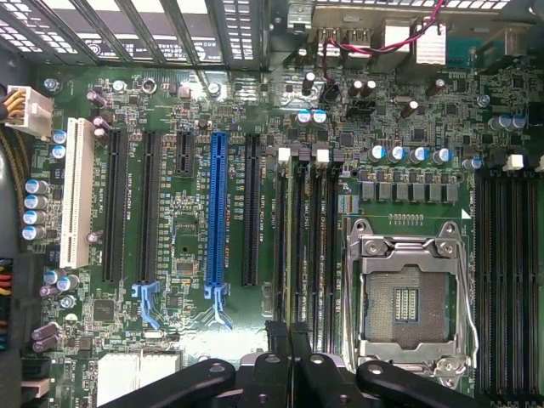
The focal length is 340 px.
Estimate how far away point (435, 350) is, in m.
0.201
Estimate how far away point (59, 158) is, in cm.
20.0
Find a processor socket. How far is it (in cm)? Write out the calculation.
Location: (408, 297)
Edge pixels: (343, 301), (469, 305)
Apparent size = √((469 - 343)² + (305 - 301)²) = 126 px
Physical size ≈ 7.8 cm
Distance = focal length · physical size / apparent size = 340 · 7.8 / 126 = 21.0 cm
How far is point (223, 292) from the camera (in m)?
0.200
